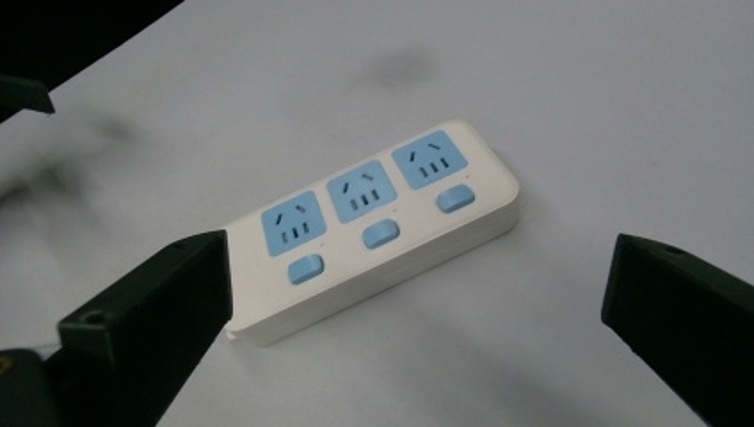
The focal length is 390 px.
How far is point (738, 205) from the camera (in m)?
0.18
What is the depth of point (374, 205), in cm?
20.9
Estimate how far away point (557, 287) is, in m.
0.19
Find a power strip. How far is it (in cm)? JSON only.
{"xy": [397, 214], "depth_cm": 20.2}
